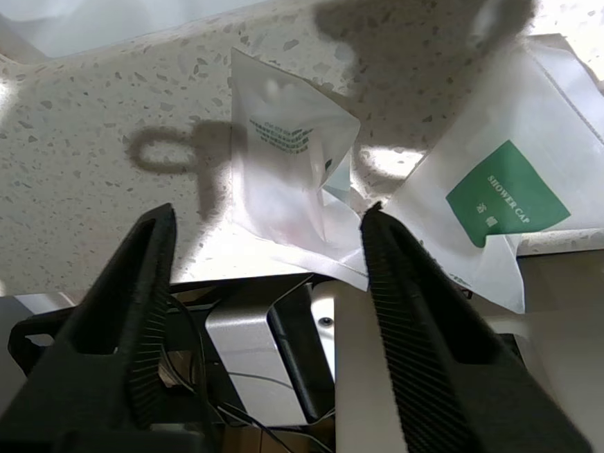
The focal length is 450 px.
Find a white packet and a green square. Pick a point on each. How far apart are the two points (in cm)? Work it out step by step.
White packet: at (296, 131), depth ~ 16.9 cm
Green square: at (501, 199), depth ~ 14.1 cm
Difference in the image plane ~ 6.7 cm
Depth difference = 16.9 - 14.1 = 2.8 cm
Total distance = sqrt(difference in the image plane**2 + depth difference**2) = sqrt(6.7**2 + 2.8**2) = 7.3 cm
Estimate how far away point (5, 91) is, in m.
0.176
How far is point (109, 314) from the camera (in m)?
0.097
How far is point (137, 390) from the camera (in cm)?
8.4
